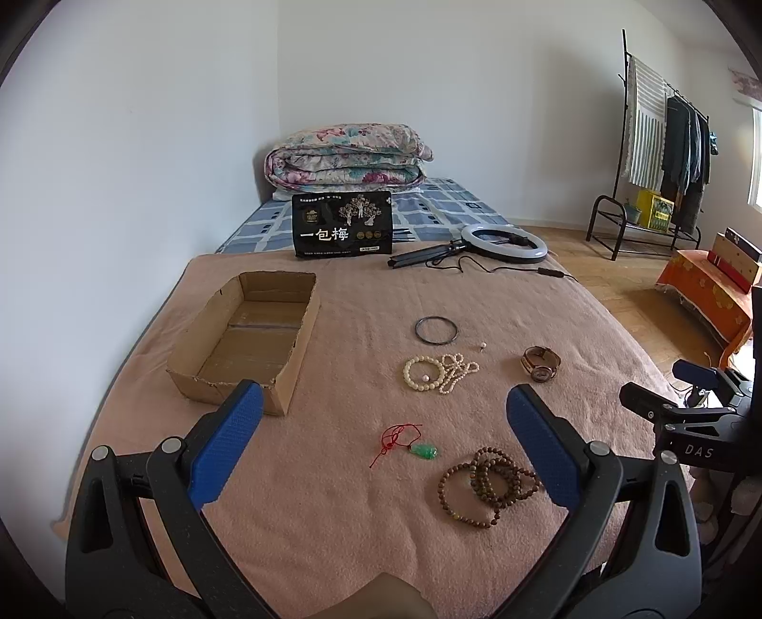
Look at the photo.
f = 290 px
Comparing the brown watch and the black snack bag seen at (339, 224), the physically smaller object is the brown watch.
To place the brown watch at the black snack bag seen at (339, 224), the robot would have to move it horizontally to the left in the image.
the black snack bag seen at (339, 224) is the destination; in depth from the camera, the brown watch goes farther
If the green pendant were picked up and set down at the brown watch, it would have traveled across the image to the right.
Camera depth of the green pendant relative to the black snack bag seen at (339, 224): closer.
